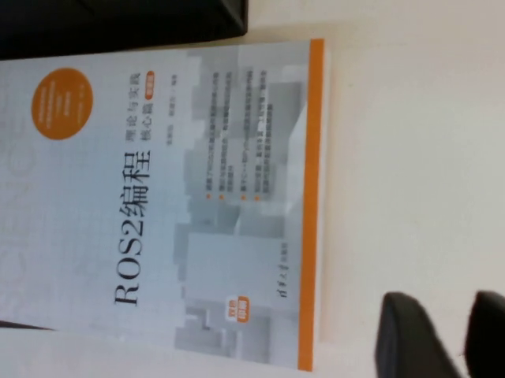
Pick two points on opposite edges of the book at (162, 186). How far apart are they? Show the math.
True span ≈ 14.7 cm
Edge pixels: (162, 50), (162, 345)
Apparent span = 345 - 50 = 295 px
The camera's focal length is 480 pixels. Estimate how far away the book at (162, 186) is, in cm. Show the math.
Depth = focal length * true span / apparent span = 480 * 14.7 / 295 = 23.9 cm
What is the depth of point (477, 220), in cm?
22.3
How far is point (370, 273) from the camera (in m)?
0.236
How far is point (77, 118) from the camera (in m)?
0.256
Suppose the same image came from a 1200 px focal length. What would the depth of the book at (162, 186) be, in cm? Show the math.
Depth = focal length * true span / apparent span = 1200 * 14.7 / 295 = 59.8 cm
